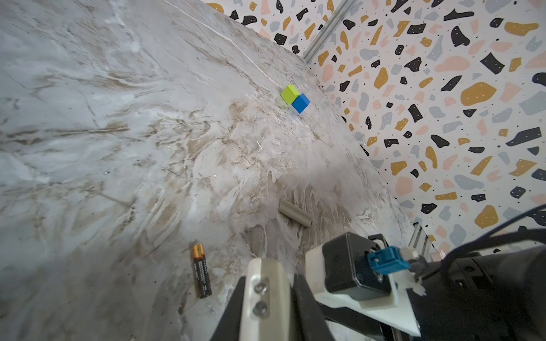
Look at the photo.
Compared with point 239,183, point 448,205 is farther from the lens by 33cm.
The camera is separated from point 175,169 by 21cm.
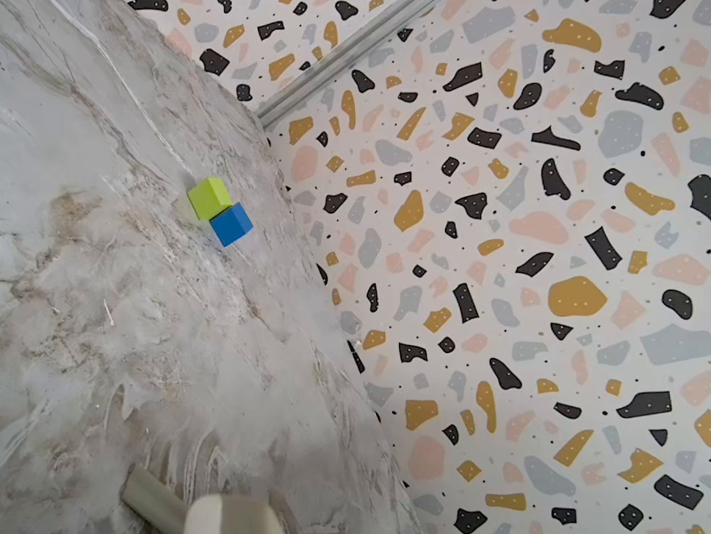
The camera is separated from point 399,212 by 84cm.
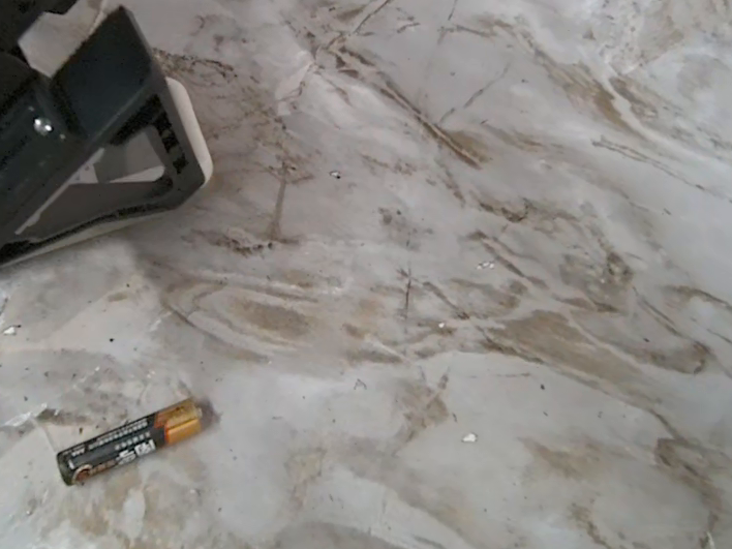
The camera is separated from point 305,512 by 21cm.
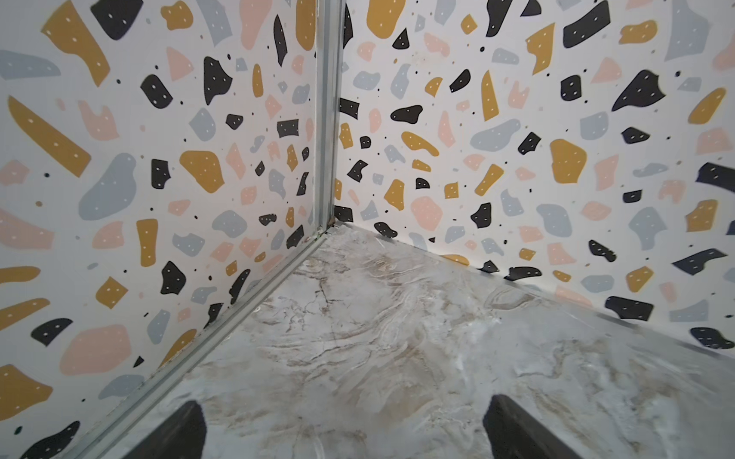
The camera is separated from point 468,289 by 46cm.
